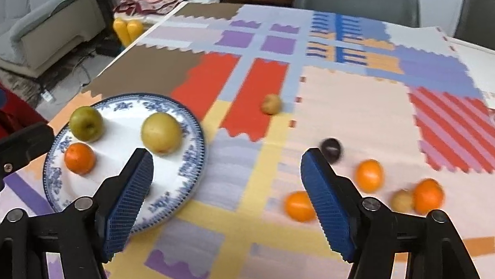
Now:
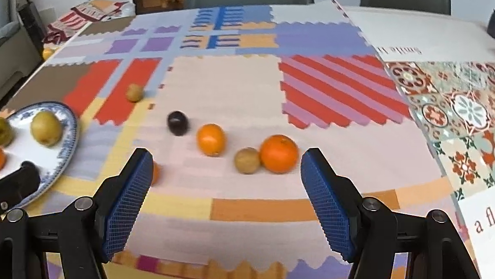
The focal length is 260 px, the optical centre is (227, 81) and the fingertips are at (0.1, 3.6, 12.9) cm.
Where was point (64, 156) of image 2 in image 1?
[191, 175]
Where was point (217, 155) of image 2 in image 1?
[370, 192]
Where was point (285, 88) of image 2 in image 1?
[418, 123]
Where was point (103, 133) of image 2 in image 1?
[237, 149]
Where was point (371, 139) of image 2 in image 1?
[483, 188]
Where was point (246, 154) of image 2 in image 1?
[406, 197]
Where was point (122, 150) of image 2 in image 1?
[267, 175]
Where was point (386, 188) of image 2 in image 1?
[489, 235]
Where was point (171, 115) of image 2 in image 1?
[326, 142]
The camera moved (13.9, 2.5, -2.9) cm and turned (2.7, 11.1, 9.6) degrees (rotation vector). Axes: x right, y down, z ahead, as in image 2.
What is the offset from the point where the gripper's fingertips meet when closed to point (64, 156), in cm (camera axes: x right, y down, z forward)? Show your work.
Same point in image 1: (191, 175)
Lens distortion: too large to triangulate
Depth ≈ 27.3 cm
Right of the camera ≈ -20.7 cm
Down from the camera ≈ 9.6 cm
Offset = (right, down, depth) - fingertips = (-20.7, 9.6, 27.3) - (0.1, 3.6, 12.9) = (-20.8, 6.0, 14.4) cm
Would the fingertips close on that exact spot? no
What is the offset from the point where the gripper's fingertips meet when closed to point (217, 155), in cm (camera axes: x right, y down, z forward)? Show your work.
Same point in image 1: (370, 192)
Lens distortion: too large to triangulate
Depth ≈ 28.5 cm
Right of the camera ≈ -1.2 cm
Down from the camera ≈ 8.4 cm
Offset = (right, down, depth) - fingertips = (-1.2, 8.4, 28.5) - (0.1, 3.6, 12.9) = (-1.3, 4.8, 15.6) cm
Would the fingertips close on that exact spot? no
